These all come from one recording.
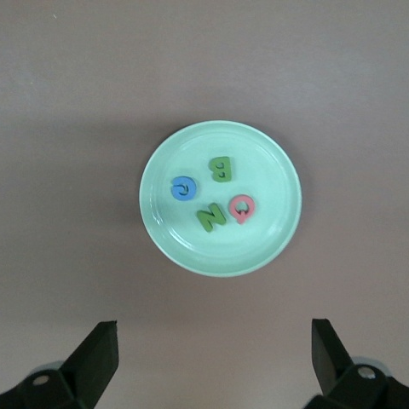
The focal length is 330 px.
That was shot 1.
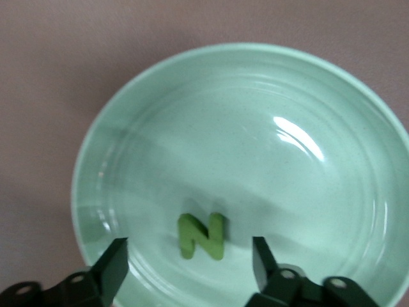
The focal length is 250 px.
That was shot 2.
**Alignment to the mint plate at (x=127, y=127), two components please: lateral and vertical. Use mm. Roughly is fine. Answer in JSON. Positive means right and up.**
{"right_mm": -36, "up_mm": 77}

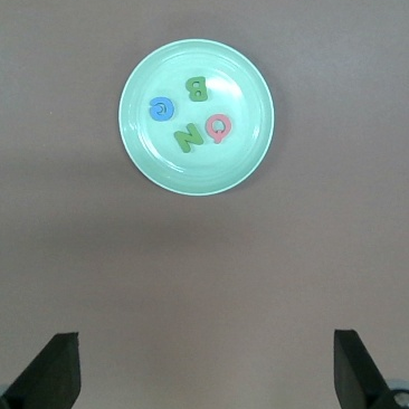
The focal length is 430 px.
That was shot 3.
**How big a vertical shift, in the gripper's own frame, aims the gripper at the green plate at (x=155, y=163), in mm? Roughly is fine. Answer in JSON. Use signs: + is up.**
{"up_mm": 35}

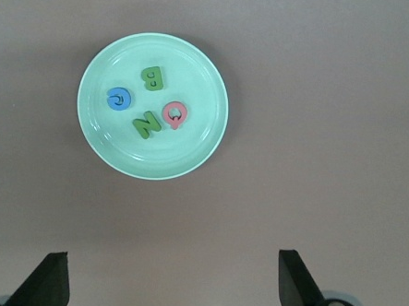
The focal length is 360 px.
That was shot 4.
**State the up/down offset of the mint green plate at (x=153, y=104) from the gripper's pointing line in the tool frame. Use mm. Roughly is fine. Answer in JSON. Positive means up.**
{"up_mm": 53}

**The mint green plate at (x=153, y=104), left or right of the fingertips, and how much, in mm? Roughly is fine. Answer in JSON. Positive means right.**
{"right_mm": -45}

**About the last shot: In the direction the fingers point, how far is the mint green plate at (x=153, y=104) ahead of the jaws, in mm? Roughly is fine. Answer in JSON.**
{"estimate_mm": 333}

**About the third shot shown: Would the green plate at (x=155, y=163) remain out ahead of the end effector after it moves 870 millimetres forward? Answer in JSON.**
{"estimate": false}

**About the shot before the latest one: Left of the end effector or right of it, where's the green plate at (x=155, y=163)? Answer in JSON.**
{"estimate": "left"}

